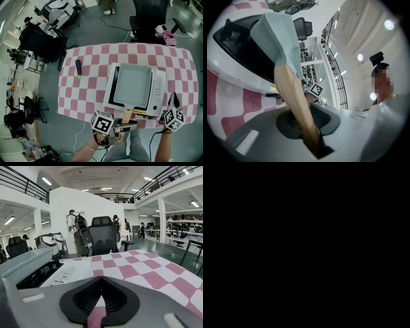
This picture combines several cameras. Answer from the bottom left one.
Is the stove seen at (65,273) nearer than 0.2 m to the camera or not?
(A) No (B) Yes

B

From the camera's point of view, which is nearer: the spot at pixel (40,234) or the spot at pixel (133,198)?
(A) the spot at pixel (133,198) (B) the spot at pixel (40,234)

B

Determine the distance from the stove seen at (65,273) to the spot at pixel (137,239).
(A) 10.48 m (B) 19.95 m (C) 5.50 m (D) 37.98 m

C

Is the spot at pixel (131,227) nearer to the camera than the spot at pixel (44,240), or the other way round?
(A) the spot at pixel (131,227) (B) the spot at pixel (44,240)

B

